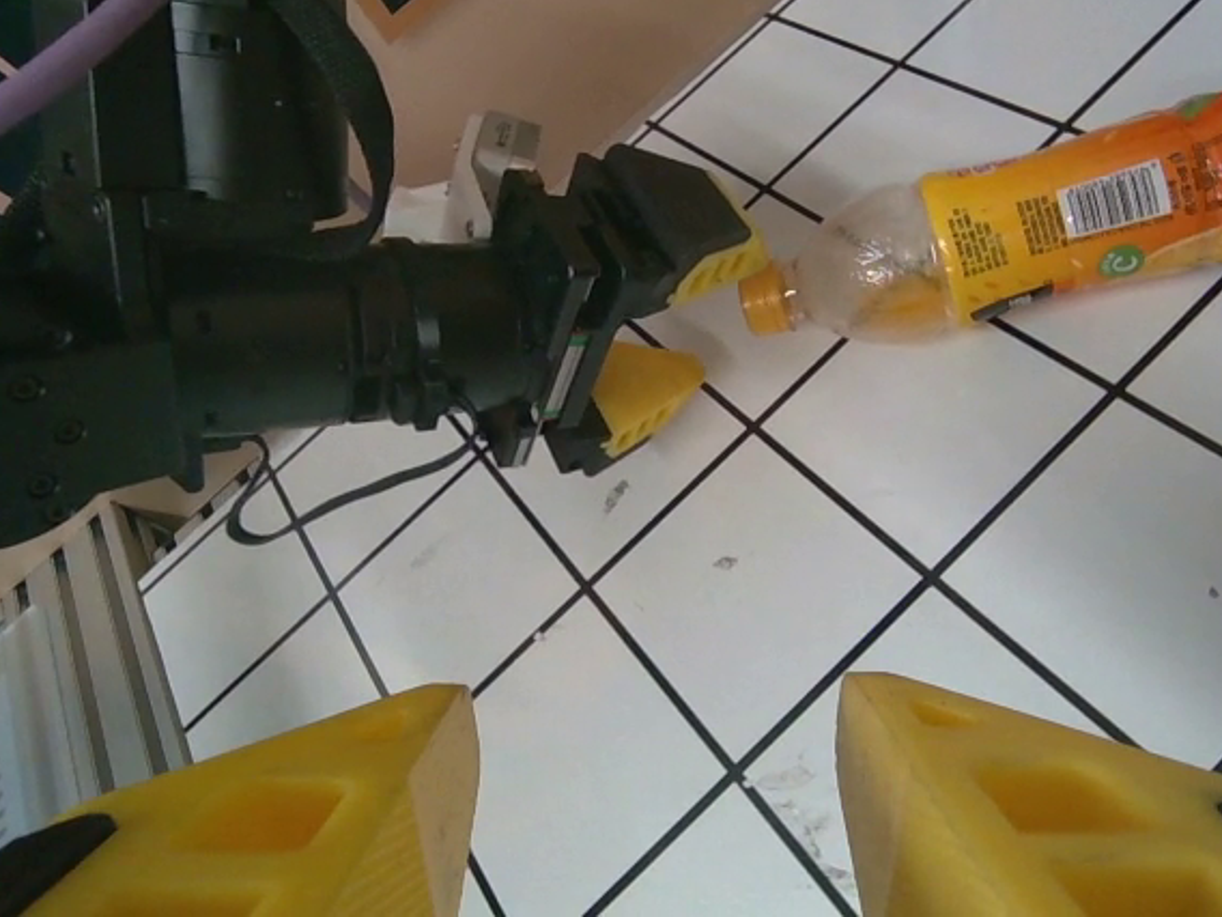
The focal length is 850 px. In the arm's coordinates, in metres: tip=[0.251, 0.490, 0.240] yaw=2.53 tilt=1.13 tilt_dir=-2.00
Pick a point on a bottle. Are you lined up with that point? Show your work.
Bottle: pixel (1210, 179)
Spot straight below the gripper: (923, 912)
Gap right in the image ≈ 0.145 m
Gap up in the image ≈ 0.202 m
Image right, in the arm's axes = (cos(yaw), sin(yaw)) = (cos(2.53), sin(2.53)) = (-0.819, 0.574)
Image up, in the arm's axes = (-sin(yaw), cos(yaw)) = (-0.574, -0.819)
Move = gap right × image right + gap up × image up = 0.145 × (-0.819, 0.574) + 0.202 × (-0.574, -0.819) = (-0.235, -0.082) m
Goal = tip + move = (0.251, 0.490) + (-0.235, -0.082) = (0.016, 0.408) m
Distance to move = √((-0.235)² + (-0.082)²) = 0.249 m
Lined up (within 0.02 m)? 0.249 ≥ 0.02, so no
